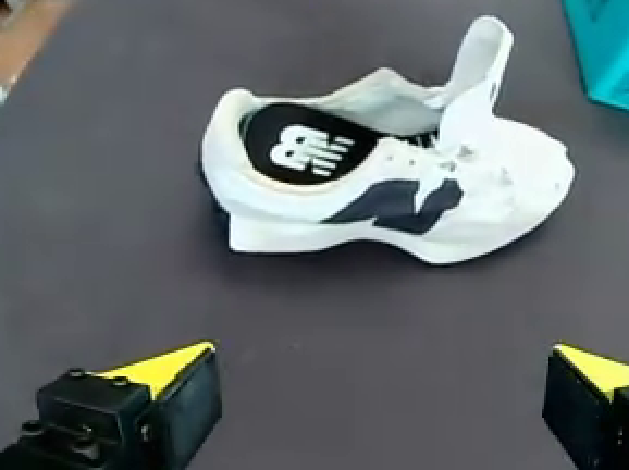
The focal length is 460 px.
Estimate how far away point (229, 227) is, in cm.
33.3
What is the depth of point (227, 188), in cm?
28.5
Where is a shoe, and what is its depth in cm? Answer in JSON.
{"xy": [386, 164], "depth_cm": 27.2}
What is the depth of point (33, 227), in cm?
31.3
